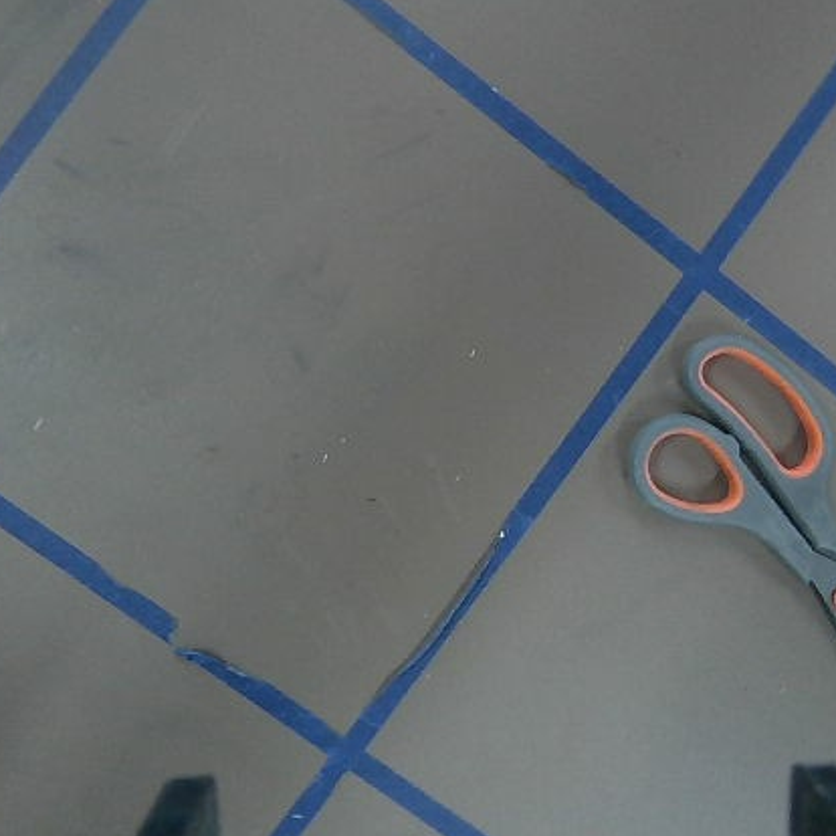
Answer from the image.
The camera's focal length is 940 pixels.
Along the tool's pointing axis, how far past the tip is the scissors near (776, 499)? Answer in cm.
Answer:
22.1
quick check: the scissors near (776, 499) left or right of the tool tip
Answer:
right
